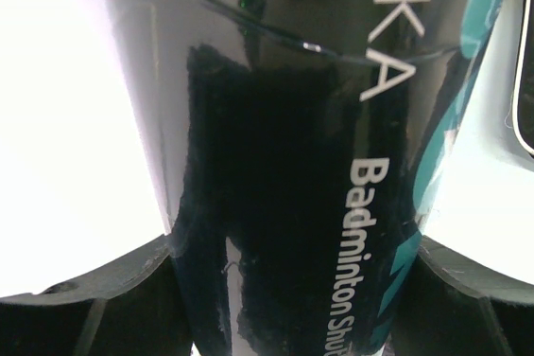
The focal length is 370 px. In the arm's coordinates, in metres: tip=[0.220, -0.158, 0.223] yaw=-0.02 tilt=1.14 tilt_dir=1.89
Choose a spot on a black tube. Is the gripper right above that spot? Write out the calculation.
Black tube: pixel (301, 73)
Going straight down, the gripper lands at: (441, 220)
Error right in the image ≈ 0.062 m (measured parallel to the ground, though from here the point appears left of the landing spot)
Error up in the image ≈ 0.016 m
Image right, in the arm's axes = (cos(yaw), sin(yaw)) = (cos(-0.02), sin(-0.02)) = (1.000, -0.020)
Image up, in the arm's axes = (-sin(yaw), cos(yaw)) = (0.020, 1.000)
Move = error right × image right + error up × image up = 0.062 × (1.000, -0.020) + 0.016 × (0.020, 1.000) = (0.062, 0.015) m
Target = tip + move = (0.220, -0.158) + (0.062, 0.015) = (0.282, -0.143) m
Distance to move = √(0.062² + 0.015²) = 0.064 m
Lined up (within 0.02 m)? 0.064 ≥ 0.02, so no
